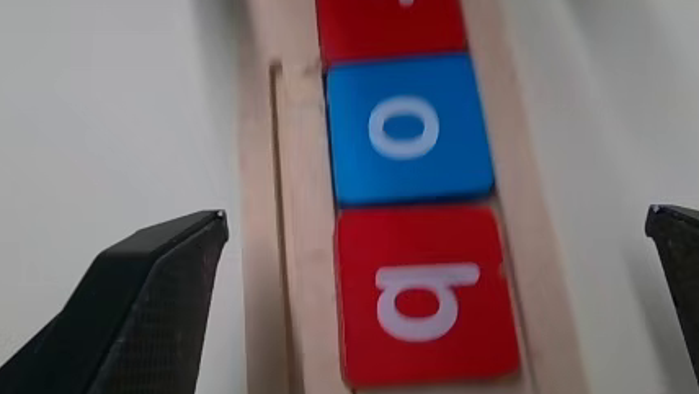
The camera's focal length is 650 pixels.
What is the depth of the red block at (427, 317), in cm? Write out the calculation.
True size ≈ 2.8 cm
Edge pixels: (422, 207), (431, 382)
Size in pixels = √((431 − 422)² + (382 − 207)²) = 175 px
Distance = focal length × true size ÷ size in pixels = 650 × 2.8 ÷ 175 = 10.4 cm
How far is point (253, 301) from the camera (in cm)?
11.3
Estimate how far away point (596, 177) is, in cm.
12.4
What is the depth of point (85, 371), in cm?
6.0
